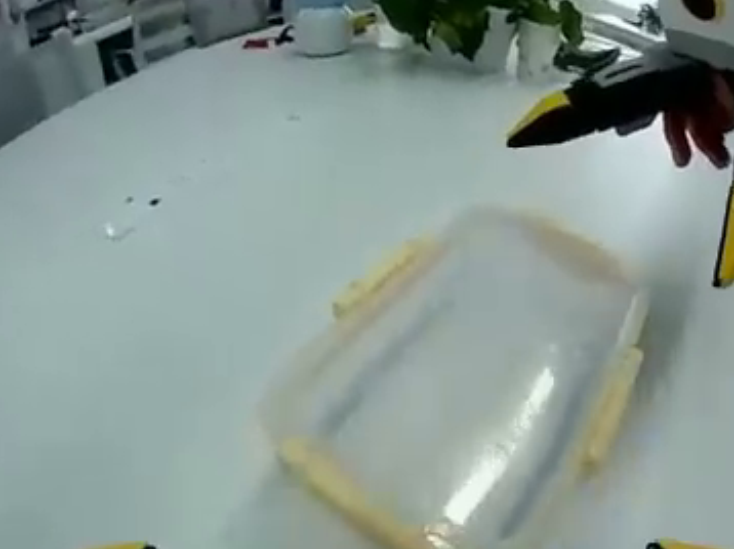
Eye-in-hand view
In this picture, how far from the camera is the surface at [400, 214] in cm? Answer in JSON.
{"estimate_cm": 35.0}
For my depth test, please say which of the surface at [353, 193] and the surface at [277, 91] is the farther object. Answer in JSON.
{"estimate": "surface at [277, 91]"}
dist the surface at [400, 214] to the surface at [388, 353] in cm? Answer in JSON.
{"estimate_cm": 14.0}
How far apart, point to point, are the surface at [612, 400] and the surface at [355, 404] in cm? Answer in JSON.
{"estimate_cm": 13.0}
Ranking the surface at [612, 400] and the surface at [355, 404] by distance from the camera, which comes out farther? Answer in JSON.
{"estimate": "surface at [355, 404]"}
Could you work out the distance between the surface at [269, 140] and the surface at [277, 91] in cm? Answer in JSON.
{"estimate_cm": 18.3}
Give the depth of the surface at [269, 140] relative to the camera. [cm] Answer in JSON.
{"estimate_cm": 46.1}
